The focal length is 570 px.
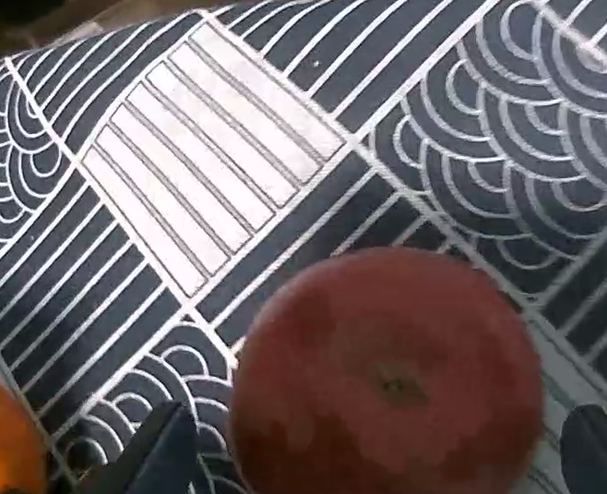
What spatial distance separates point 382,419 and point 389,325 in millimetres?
18

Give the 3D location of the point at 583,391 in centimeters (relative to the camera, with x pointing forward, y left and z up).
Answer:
(13.9, -7.6, -4.0)

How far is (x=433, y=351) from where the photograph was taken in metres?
0.101

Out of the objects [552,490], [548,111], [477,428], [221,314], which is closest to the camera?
[477,428]

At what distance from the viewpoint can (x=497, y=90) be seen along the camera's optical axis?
15.9 centimetres

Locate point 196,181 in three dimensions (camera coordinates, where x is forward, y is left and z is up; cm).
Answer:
(18.8, 3.6, 2.2)

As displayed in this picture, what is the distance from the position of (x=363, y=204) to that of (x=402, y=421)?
0.086 meters

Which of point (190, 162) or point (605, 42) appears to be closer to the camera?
point (605, 42)

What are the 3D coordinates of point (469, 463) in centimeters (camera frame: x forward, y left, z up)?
(9.6, -3.0, -4.0)

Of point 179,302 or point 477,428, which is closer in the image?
point 477,428

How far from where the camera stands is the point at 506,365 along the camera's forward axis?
4.01 inches

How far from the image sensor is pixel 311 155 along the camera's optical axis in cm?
17.7

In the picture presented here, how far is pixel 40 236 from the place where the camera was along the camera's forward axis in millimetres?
203

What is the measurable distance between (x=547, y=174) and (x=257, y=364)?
101 millimetres

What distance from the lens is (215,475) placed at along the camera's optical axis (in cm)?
16.2

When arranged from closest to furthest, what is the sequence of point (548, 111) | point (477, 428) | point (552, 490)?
point (477, 428) → point (552, 490) → point (548, 111)

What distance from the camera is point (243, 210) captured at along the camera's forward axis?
18.2cm

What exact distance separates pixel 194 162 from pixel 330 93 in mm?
51

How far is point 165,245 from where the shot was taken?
0.617 feet

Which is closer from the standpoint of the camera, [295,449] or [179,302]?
[295,449]

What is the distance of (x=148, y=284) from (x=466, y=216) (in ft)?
0.343

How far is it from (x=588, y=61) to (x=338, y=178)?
8.6 centimetres

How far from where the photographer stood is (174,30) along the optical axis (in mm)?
195
